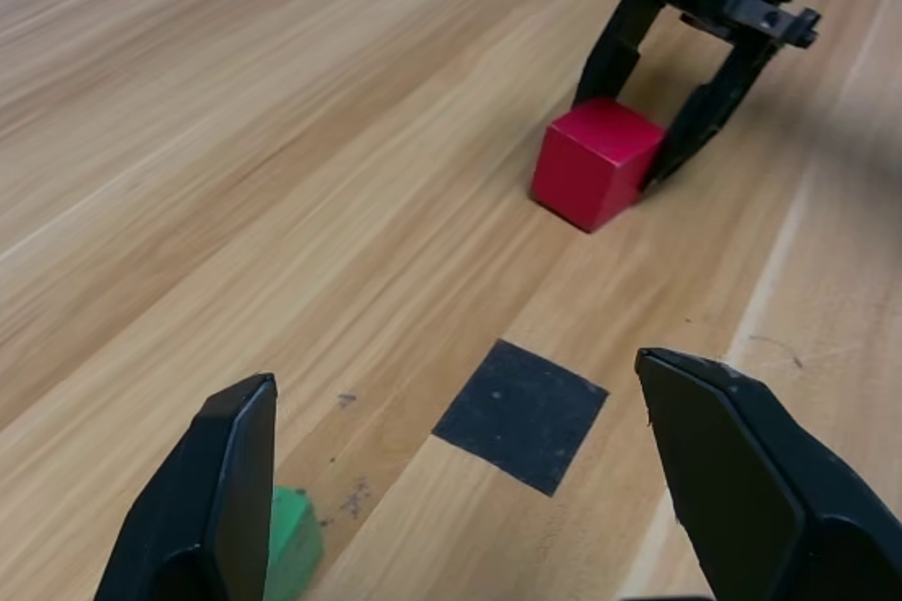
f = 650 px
Query: Suppose the camera were aimed squarely at the red block located at (598, 149). Which way, right or left, should it pan to center the green block located at (298, 546)?
Result: Left
Query: If sunlight bounced off a mirror at the green block located at (298, 546) and landed on the red block located at (598, 149), which way in the frame would the reflected light travel, left or right?
Result: Right
